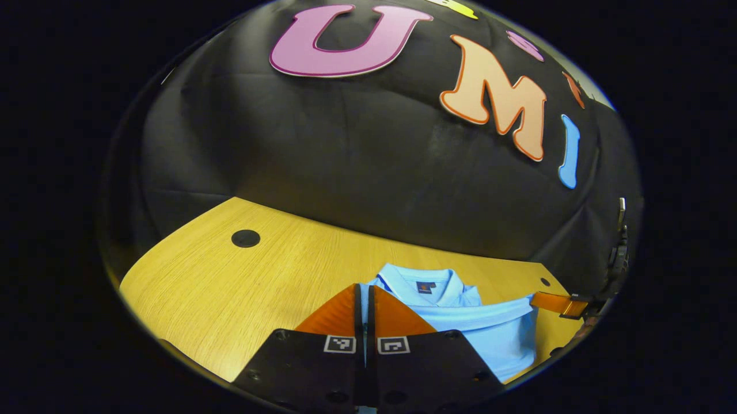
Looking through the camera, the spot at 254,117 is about 0.270 meters away.
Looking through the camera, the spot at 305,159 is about 0.319 meters away.
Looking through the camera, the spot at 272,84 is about 0.239 meters away.
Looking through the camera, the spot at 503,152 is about 0.297 meters away.
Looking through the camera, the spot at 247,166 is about 0.319 meters away.
